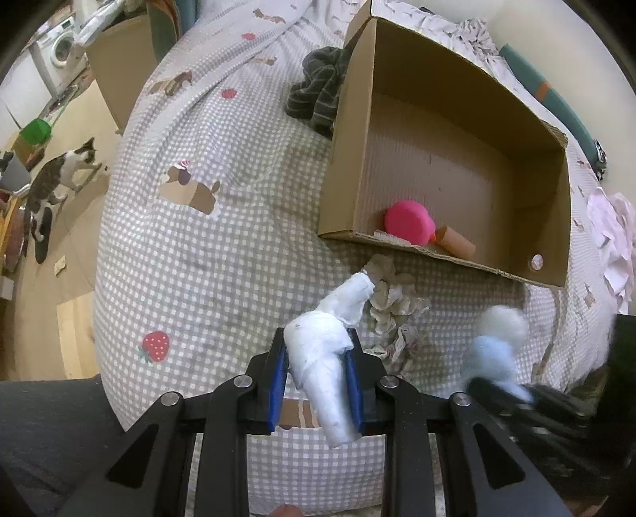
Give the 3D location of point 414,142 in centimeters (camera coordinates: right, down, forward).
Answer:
(10.8, -14.0, 22.5)

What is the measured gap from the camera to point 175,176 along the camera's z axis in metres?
0.194

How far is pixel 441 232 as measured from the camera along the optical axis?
229 millimetres

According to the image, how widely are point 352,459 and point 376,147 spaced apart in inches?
10.96

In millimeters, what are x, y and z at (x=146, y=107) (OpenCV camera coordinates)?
(-236, -228, 221)

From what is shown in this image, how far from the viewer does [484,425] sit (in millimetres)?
49

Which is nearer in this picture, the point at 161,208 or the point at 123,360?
the point at 123,360

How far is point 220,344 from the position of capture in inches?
6.65

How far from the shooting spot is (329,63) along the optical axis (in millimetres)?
213

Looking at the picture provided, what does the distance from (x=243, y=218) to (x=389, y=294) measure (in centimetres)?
13.0

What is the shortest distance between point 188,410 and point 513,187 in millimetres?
414

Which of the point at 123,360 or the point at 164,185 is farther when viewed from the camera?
the point at 164,185

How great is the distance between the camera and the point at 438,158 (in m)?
0.231

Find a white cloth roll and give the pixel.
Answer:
[330, 357]

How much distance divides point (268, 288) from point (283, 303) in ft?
0.052

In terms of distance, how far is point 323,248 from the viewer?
0.645 ft

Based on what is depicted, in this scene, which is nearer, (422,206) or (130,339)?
(130,339)

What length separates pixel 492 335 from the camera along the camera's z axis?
121mm
